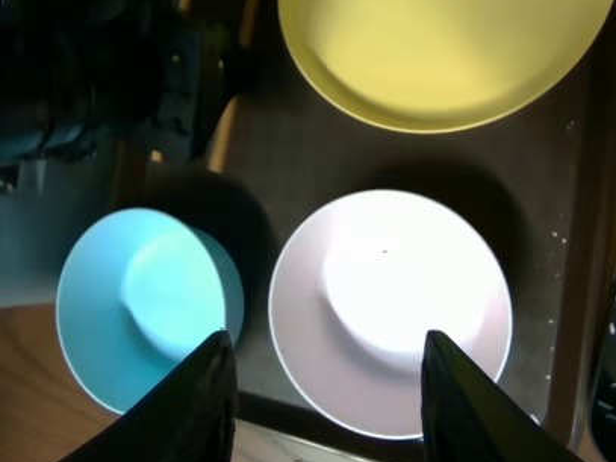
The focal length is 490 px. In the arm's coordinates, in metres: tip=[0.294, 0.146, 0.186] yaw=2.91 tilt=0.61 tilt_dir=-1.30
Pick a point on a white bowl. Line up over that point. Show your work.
White bowl: pixel (388, 302)
Going straight down, the gripper lands at: (432, 288)
Error right in the picture ≈ -0.026 m
Error up in the picture ≈ -0.009 m
Picture right, in the arm's axes = (cos(yaw), sin(yaw)) = (cos(2.91), sin(2.91)) = (-0.973, 0.230)
Picture up, in the arm's axes = (-sin(yaw), cos(yaw)) = (-0.230, -0.973)
Move = error right × picture right + error up × picture up = -0.026 × (-0.973, 0.230) + (-0.009) × (-0.230, -0.973) = (0.027, 0.003) m
Goal = tip + move = (0.294, 0.146) + (0.027, 0.003) = (0.321, 0.149) m
Length of the move = √(0.027² + 0.003²) = 0.027 m
Lined up to begin with (within 0.02 m)? 0.027 ≥ 0.02, so no
